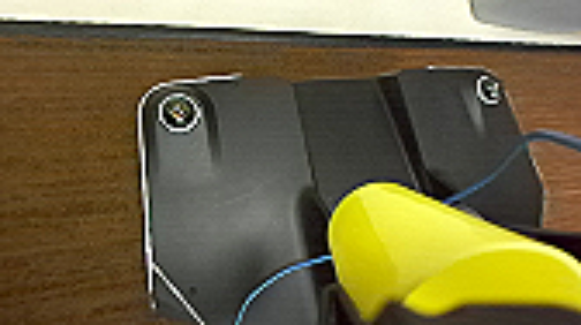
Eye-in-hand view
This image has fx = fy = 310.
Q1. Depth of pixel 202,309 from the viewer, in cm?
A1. The depth is 37.4 centimeters.

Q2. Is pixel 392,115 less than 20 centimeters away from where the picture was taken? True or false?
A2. False.

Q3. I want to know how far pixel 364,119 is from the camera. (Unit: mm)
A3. About 540 millimeters.

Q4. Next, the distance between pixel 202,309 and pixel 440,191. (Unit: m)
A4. I get 0.389 meters.

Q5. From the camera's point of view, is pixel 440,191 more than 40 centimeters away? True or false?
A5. True.

